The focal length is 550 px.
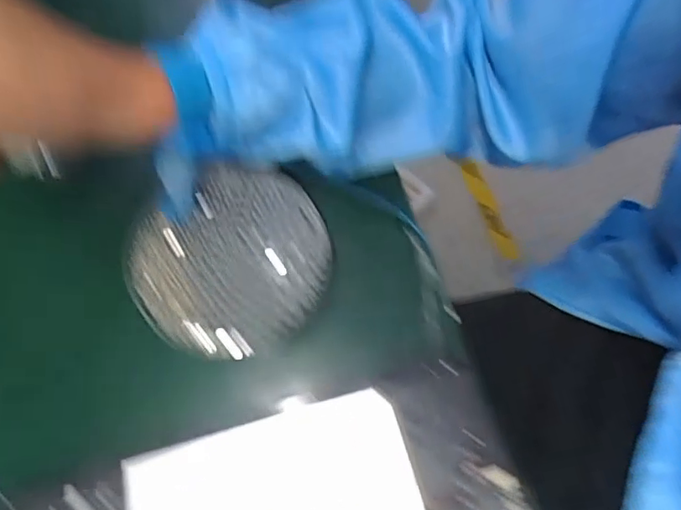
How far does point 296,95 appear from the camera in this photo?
0.998 feet

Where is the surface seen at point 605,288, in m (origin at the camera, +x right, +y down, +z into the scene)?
(0.221, 0.028, 0.447)

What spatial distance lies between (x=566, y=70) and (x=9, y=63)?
28.2 centimetres

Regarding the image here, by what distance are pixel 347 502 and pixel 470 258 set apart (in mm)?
907

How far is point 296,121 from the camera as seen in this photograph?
0.313 meters

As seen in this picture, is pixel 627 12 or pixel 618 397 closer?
pixel 627 12

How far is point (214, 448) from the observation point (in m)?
0.283

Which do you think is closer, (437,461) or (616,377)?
(437,461)

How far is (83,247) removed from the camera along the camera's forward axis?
1.473ft

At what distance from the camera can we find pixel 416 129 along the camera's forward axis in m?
0.346

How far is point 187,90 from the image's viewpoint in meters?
0.291

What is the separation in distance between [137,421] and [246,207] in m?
0.242

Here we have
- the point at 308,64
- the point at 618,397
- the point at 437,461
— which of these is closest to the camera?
the point at 437,461

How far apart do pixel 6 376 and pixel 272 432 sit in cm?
28.5

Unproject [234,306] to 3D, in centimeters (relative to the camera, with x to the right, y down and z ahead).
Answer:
(-6.2, 3.0, 33.0)

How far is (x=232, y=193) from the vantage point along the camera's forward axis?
352 millimetres

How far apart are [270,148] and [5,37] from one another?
5.33 inches

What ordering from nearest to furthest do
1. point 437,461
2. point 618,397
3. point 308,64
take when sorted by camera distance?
point 437,461
point 308,64
point 618,397

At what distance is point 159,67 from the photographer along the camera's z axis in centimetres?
28.7

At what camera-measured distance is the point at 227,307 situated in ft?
1.084

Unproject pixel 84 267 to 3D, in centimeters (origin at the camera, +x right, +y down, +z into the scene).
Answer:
(-20.4, 0.9, 45.6)

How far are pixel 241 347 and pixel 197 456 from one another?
6.2cm
